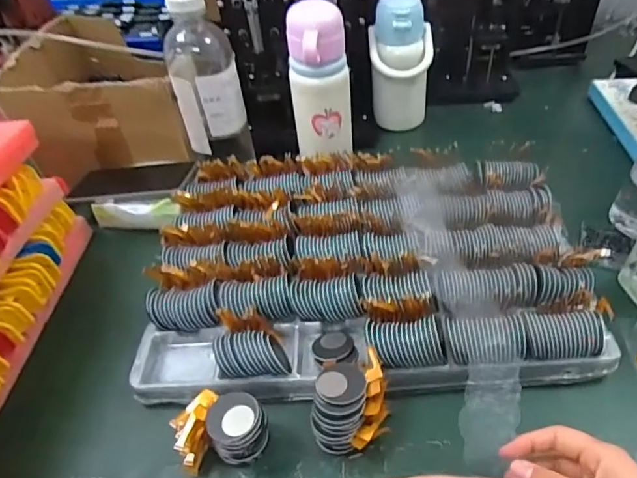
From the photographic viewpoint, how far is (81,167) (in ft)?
2.638

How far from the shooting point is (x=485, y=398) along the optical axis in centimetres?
35.3

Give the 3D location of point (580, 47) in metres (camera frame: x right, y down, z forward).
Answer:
(0.498, -0.360, 0.881)

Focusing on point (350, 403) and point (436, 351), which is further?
point (436, 351)

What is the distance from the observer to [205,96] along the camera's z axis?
0.607 metres

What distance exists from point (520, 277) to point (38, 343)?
49.4 centimetres

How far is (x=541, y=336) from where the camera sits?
1.321 feet

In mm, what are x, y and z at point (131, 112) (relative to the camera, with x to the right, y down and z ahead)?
(-230, -155, 647)

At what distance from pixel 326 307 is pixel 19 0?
697 mm

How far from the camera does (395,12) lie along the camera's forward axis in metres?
0.662

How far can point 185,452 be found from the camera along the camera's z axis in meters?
0.382

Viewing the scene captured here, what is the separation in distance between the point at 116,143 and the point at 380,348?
0.470 meters

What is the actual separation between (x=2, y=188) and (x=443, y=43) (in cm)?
65.0

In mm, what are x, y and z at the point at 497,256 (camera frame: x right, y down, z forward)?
(177, 18, 448)

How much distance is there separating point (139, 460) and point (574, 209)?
765 mm

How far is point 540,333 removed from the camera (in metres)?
0.404

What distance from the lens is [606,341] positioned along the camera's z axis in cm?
39.4

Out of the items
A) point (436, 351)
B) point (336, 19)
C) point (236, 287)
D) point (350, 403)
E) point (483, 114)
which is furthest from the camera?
point (483, 114)

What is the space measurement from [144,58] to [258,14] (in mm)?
302

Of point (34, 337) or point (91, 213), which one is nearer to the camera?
point (34, 337)

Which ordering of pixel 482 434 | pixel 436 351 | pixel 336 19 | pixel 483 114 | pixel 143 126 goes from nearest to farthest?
1. pixel 482 434
2. pixel 436 351
3. pixel 336 19
4. pixel 143 126
5. pixel 483 114

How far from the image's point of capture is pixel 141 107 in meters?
0.640

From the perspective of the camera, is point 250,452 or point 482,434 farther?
point 250,452
